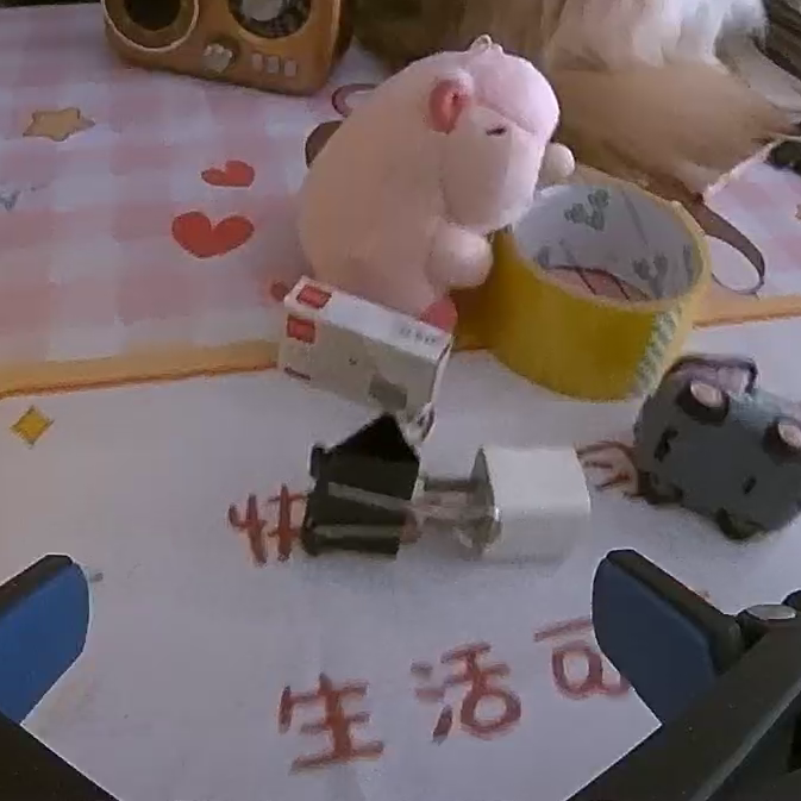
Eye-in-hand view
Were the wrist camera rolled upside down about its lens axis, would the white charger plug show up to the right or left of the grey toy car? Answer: Right.
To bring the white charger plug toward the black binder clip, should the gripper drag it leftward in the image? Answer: Yes.
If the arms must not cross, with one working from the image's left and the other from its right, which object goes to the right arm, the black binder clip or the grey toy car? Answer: The grey toy car.
